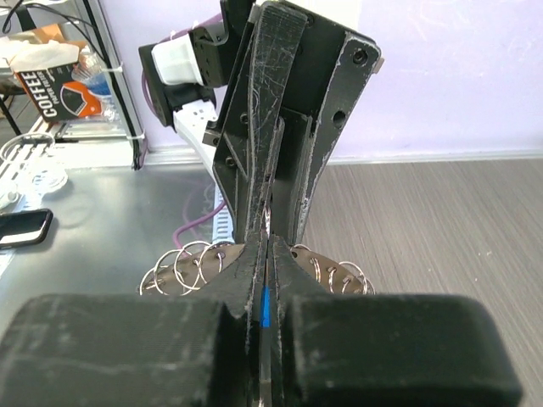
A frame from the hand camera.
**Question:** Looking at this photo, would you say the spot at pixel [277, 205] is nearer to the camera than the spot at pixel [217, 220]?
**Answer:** yep

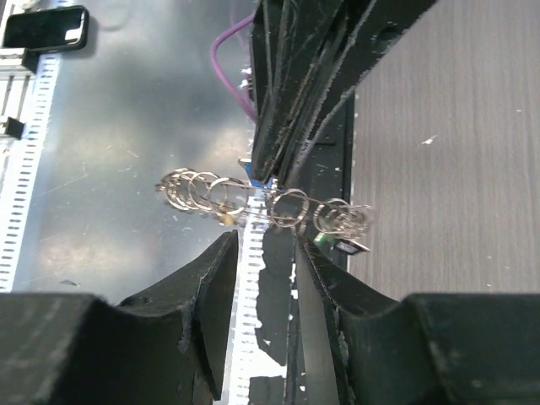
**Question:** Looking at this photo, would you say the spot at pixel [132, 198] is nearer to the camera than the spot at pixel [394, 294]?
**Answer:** nope

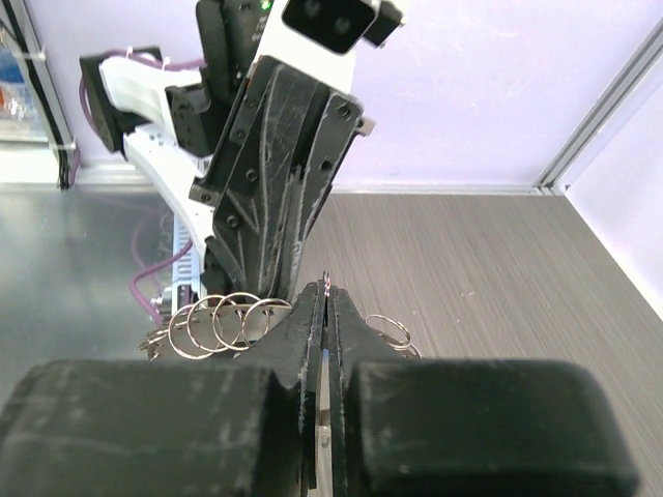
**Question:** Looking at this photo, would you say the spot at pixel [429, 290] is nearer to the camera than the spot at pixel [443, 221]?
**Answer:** yep

